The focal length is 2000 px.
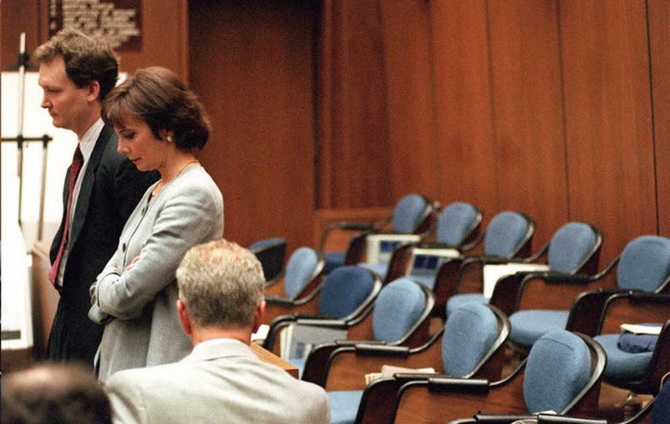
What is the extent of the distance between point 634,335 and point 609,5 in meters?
3.81

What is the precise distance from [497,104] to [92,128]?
865cm

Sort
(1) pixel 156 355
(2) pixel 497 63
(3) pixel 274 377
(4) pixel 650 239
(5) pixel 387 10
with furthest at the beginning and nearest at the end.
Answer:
(5) pixel 387 10 → (2) pixel 497 63 → (4) pixel 650 239 → (1) pixel 156 355 → (3) pixel 274 377

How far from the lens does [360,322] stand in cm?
955

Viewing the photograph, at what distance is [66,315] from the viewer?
5.74 meters

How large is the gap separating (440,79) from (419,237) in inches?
73.2

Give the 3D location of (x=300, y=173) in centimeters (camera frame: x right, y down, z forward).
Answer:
(-32, -35, 1831)

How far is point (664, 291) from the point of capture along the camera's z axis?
30.3 ft

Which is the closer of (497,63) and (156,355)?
(156,355)

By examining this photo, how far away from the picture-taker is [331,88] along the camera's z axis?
1740 centimetres

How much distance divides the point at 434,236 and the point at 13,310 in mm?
7847

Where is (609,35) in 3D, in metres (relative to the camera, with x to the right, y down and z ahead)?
(1.59, -1.02, 11.58)

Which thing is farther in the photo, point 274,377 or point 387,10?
point 387,10

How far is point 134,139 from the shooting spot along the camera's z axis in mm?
4970

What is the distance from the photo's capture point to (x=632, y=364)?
8052 millimetres

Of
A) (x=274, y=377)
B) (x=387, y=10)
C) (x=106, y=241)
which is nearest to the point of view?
(x=274, y=377)

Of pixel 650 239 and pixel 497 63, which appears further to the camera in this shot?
pixel 497 63

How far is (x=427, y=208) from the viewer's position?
14.9 meters

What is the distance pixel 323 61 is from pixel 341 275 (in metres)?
7.57

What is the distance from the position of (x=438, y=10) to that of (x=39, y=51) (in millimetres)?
9925

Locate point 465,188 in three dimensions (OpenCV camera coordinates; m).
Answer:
(0.99, -0.18, 15.16)

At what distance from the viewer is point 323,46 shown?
17.5 metres

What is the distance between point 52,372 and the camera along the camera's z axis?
2.40m
